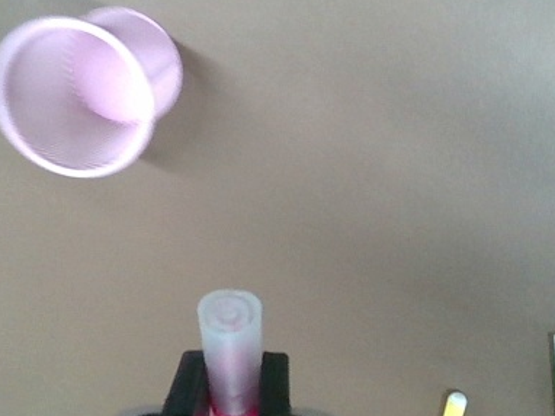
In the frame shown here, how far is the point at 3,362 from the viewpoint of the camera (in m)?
0.512

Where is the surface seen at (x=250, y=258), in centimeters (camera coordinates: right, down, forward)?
(-2.2, 4.0, 45.5)

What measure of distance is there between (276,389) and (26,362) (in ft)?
1.463

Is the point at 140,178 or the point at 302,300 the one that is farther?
the point at 302,300

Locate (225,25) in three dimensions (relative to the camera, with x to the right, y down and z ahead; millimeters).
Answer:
(-35, -124, 380)

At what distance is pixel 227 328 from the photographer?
146 mm

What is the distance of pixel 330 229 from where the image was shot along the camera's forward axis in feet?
1.445

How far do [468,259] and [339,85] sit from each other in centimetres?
17.5

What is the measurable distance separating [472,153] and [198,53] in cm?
20.9

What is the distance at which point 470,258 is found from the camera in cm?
44.6

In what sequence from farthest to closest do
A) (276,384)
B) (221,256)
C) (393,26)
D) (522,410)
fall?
(522,410) > (221,256) > (393,26) > (276,384)

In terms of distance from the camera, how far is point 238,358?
147 mm

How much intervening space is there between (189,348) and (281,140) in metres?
0.207

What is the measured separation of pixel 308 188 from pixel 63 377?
0.961ft

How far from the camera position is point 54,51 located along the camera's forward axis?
0.363 meters

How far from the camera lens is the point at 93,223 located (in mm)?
448

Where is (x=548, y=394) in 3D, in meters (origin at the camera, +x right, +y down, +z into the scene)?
(0.238, 0.164, 0.499)

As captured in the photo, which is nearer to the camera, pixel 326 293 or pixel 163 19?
pixel 163 19

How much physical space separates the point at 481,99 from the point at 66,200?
0.320 m

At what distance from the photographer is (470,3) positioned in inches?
14.41

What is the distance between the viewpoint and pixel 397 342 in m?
0.483

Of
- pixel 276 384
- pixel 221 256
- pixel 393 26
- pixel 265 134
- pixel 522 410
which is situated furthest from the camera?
pixel 522 410

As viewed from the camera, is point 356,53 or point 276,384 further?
point 356,53
